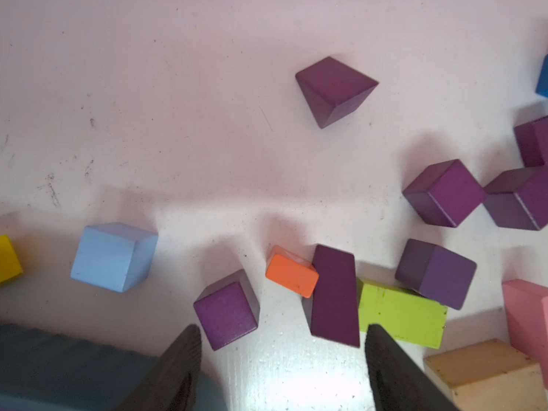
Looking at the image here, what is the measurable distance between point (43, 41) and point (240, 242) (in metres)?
0.187

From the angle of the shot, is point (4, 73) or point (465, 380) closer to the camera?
point (465, 380)

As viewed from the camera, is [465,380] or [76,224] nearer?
[465,380]

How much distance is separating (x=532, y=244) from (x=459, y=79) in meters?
0.129

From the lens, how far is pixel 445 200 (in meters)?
0.149

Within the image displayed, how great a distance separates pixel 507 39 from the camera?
0.584 ft

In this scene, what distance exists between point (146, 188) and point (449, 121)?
0.223m

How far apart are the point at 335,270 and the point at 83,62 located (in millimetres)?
217

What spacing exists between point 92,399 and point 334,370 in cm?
14.2

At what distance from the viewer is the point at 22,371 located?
0.129 m

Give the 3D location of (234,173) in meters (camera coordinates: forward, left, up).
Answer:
(0.175, 0.028, 0.021)

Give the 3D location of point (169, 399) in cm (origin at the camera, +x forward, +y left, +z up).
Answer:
(7.2, 2.9, -5.1)

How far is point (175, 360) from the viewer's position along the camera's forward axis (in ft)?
0.253

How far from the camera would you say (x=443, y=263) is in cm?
14.7

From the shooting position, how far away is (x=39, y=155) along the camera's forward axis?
17.3 cm

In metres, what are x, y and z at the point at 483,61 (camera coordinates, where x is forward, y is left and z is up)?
(0.178, -0.158, 0.101)

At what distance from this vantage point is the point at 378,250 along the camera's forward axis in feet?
0.580

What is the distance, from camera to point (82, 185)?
0.569 ft

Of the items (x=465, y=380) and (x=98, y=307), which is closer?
(x=465, y=380)

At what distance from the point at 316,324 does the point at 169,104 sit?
16.4cm

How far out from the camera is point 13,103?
17.3cm
